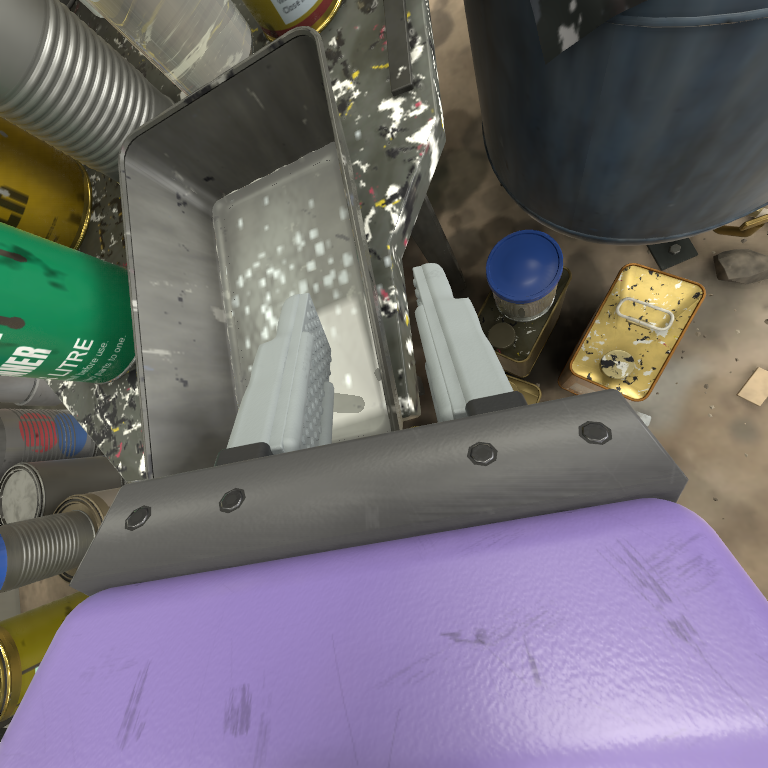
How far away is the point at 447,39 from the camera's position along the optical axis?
0.88 metres

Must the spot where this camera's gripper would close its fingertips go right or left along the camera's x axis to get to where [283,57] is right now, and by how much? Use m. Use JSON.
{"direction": "left", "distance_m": 0.040}

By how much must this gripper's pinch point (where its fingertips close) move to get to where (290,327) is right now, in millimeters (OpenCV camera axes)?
(-25, 10, -25)

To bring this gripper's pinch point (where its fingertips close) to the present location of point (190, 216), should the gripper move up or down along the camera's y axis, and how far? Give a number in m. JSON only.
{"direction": "up", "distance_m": 0.070}

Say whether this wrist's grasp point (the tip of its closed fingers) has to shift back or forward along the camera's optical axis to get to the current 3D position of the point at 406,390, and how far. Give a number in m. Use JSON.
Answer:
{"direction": "forward", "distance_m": 0.040}

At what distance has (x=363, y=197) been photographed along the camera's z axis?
0.21 metres

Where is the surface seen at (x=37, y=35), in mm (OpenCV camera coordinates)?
(-170, -171, 188)

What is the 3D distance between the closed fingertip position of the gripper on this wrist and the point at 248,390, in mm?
63

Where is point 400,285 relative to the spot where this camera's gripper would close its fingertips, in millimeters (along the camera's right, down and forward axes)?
(15, -25, 56)

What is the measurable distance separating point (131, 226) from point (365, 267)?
0.14 meters

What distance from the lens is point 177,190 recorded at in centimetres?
22.2

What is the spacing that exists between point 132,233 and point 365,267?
13.6 centimetres

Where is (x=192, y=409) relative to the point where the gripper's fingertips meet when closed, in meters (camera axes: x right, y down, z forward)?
(-0.093, 0.042, 0.047)

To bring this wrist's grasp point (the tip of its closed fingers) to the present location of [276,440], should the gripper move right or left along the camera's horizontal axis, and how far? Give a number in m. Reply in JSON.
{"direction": "left", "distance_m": 0.019}

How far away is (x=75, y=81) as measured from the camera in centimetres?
20.5

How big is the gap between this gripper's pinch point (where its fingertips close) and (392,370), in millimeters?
42

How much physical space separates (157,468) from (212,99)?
0.588 feet

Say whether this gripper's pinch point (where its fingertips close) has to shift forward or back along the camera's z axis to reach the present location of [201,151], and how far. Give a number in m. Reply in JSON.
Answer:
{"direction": "forward", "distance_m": 0.058}

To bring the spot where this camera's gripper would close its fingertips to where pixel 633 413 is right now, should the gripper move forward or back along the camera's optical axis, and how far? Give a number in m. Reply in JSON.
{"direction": "back", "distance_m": 0.089}

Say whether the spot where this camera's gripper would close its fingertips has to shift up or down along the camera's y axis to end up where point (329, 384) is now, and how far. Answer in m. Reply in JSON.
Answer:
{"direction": "down", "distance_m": 0.029}
